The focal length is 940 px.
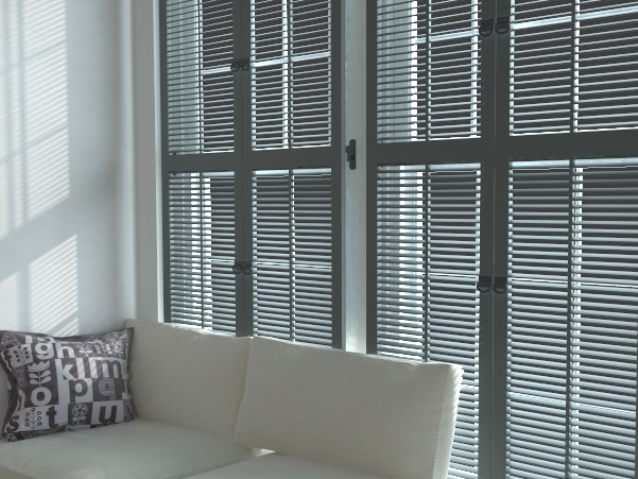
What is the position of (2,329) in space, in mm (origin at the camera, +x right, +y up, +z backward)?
(-1075, -306, -3148)

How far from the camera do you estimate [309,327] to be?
2960 millimetres

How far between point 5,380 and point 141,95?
1158 millimetres

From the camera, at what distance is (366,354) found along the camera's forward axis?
9.21 ft

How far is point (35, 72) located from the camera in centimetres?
322

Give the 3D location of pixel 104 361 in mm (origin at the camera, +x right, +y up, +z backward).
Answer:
(-746, -425, -3238)

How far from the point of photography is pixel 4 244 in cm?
315

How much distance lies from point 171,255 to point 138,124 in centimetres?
53

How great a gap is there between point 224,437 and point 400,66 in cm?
130

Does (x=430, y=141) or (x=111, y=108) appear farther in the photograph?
(x=111, y=108)

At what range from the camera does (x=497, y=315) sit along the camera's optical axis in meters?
2.51

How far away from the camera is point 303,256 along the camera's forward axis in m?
2.98

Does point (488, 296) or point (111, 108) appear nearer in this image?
point (488, 296)

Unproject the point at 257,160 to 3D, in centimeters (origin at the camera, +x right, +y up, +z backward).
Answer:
(-20, 26, -309)

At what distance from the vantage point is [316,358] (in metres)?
2.85

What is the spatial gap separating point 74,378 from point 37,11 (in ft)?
4.16

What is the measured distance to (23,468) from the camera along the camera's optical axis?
276 centimetres

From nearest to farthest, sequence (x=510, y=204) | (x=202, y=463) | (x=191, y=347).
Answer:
(x=510, y=204) → (x=202, y=463) → (x=191, y=347)

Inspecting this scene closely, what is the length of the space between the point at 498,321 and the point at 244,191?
1.03 metres

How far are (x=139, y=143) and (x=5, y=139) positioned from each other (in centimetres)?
55

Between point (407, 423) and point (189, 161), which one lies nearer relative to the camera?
point (407, 423)

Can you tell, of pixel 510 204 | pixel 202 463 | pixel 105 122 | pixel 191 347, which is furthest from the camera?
pixel 105 122

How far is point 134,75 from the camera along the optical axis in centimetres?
353
